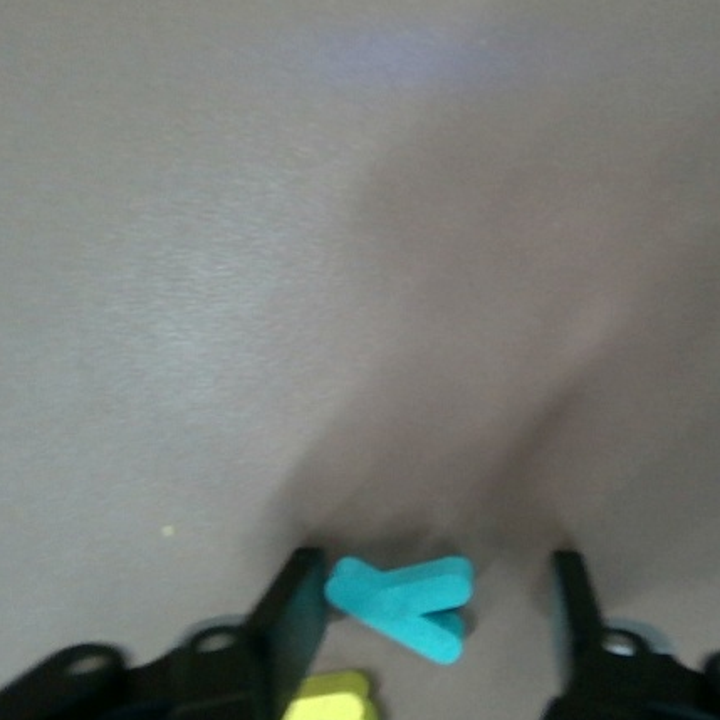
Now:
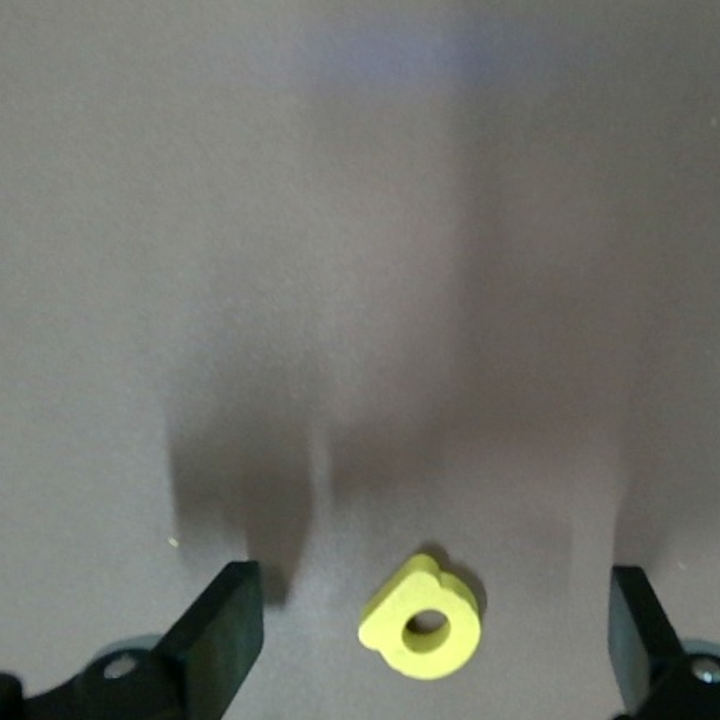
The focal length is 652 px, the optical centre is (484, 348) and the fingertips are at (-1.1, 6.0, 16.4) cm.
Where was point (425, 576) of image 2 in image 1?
[350, 699]
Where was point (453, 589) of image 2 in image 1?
[364, 717]
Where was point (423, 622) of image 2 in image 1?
out of view
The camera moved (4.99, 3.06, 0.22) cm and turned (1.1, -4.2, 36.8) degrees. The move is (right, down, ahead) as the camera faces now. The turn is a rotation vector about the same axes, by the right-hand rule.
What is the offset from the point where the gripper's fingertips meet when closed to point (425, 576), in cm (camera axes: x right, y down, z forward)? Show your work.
In image 1: (350, 699)
Lens distortion: small
With the camera's turn undone = (350, 699) rotated by (-1.1, 4.2, -36.8) degrees = (637, 710)
Parallax in x = 637 - 425 = 212 px
Pixels from centre = 637 - 484 = 153 px
Depth = (focal length * move right - pixels from centre * move ahead) / parallax = (652 * 4.99 - 153 * 0.22) / 212 = (3253.48 - 33.66) / 212 = 3219.82 / 212 = 15.2 cm
Right of the camera = (x - centre x) * depth / focal length = (425 - 484) * 15.2 / 652 = -1.4 cm
Down from the camera = (y - centre y) * depth / focal length = (576 - 348) * 15.2 / 652 = 5.3 cm
From the fingertips = (right, down, depth) - fingertips = (-1.4, 5.3, 15.2) - (-1.1, 6.0, 16.4) = (-0.3, -0.7, -1.2) cm
Between the fingers? yes
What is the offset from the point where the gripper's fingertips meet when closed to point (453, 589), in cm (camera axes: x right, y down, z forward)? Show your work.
In image 1: (364, 717)
Lens distortion: small
With the camera's turn undone = (364, 717) rotated by (-1.1, 4.2, -36.8) degrees = (660, 717)
Parallax in x = 660 - 453 = 207 px
Pixels from centre = 660 - 484 = 176 px
Depth = (focal length * move right - pixels from centre * move ahead) / parallax = (652 * 4.99 - 176 * 0.22) / 207 = (3253.48 - 38.72) / 207 = 3214.76 / 207 = 15.5 cm
Right of the camera = (x - centre x) * depth / focal length = (453 - 484) * 15.5 / 652 = -0.7 cm
Down from the camera = (y - centre y) * depth / focal length = (589 - 348) * 15.5 / 652 = 5.7 cm
From the fingertips = (right, down, depth) - fingertips = (-0.7, 5.7, 15.5) - (-1.1, 6.0, 16.4) = (0.4, -0.3, -0.9) cm
Between the fingers? yes
